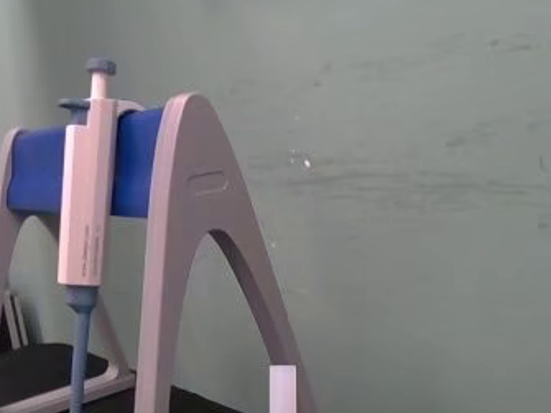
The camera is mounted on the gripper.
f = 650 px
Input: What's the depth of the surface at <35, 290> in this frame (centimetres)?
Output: 170cm
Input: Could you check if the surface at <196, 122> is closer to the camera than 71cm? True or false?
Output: true
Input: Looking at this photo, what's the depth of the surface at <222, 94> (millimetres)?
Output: 938mm
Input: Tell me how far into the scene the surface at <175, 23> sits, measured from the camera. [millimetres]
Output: 991mm
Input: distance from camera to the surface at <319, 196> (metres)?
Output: 0.83m
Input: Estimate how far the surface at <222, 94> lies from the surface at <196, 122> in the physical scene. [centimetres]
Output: 57cm
